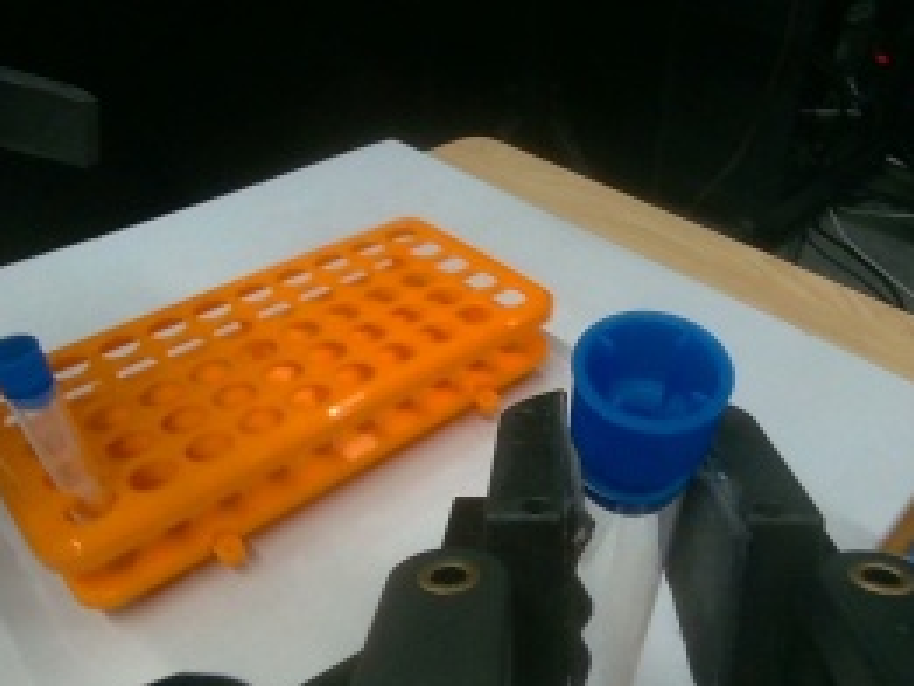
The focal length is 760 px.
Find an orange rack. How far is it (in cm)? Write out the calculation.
Location: (239, 397)
Edges: (11, 510), (549, 299)
Size in pixels = √((549 − 11)² + (510 − 299)²) = 578 px
Physical size ≈ 23.7 cm
Depth = focal length × physical size ÷ size in pixels = 760 × 23.7 ÷ 578 = 31.2 cm
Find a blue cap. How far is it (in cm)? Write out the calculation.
Location: (653, 365)
Edges: (572, 411), (723, 411)
Size in pixels = 723 − 572 = 151 px
Physical size ≈ 1.3 cm
Depth = focal length × physical size ÷ size in pixels = 760 × 1.3 ÷ 151 = 6.5 cm
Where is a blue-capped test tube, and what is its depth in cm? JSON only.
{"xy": [12, 358], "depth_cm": 22.1}
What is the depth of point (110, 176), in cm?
108.2
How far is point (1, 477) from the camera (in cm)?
28.2
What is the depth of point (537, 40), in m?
1.546
